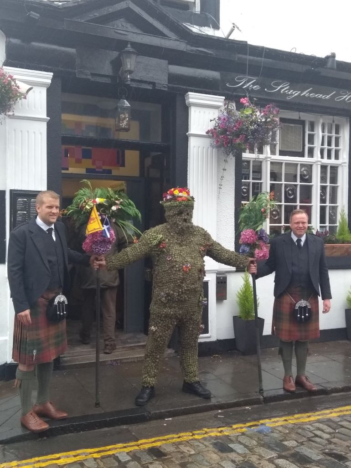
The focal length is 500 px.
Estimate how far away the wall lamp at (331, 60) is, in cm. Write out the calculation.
Edge pixels: (331, 52), (331, 69)
Actual size ≈ 26.6 cm
Apparent size = 69 - 52 = 17 px
Depth = focal length · actual size / apparent size = 500 · 26.6 / 17 = 782.4 cm
